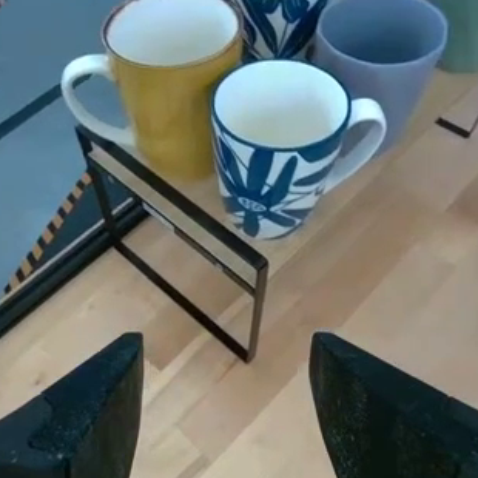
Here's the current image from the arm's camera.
The handle near <90, 65> is how far from the camera in inches?

13.7 in.

Is the flowered mug near <286, 111>'s width bigger than 2 in?

Yep.

Tell me the distance from the camera to the yellow mug near <171, 30>. Measure in inches.

13.6 in.

Can you tell me which is farther away, the flowered mug near <286, 111> or the patterned mug near <282, 5>?

The patterned mug.

